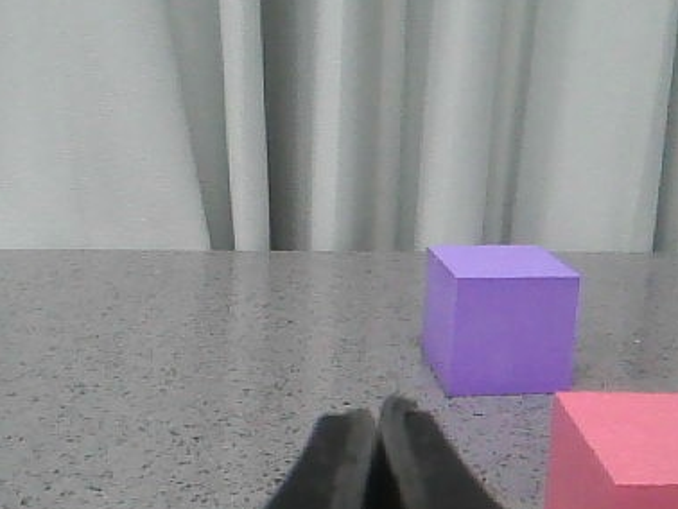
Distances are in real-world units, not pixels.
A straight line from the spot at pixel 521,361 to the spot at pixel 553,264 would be 51 mm long.
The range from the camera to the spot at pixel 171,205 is 654 mm.
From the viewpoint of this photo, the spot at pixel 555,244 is 706 mm away.
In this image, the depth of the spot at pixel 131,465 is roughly 349 mm.
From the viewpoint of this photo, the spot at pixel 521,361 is 417 mm away.
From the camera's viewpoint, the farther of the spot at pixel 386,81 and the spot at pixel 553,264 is the spot at pixel 386,81.
